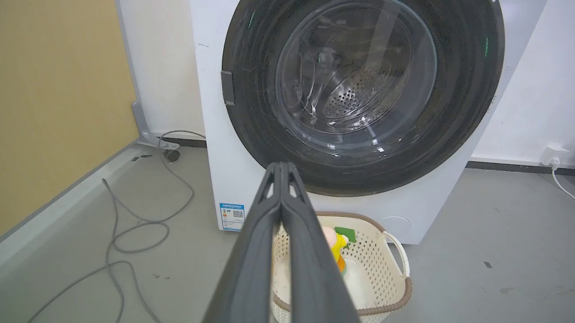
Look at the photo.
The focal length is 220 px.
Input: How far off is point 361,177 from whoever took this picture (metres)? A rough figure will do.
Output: ~0.50 metres
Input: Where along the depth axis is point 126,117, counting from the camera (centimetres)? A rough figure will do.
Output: ~94 centimetres
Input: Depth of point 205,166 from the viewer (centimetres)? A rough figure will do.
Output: ~99 centimetres
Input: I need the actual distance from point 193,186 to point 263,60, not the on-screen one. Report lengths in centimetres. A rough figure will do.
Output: ~65 centimetres
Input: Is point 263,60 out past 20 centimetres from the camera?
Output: yes
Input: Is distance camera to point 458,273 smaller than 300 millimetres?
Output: no
